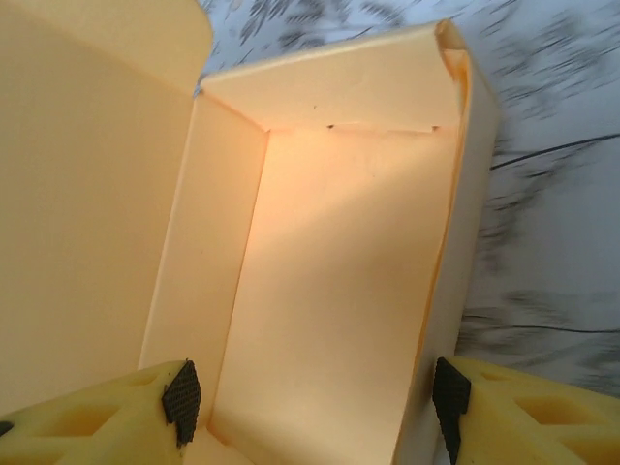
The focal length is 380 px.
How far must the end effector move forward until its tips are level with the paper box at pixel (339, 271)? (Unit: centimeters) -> 5.1 cm
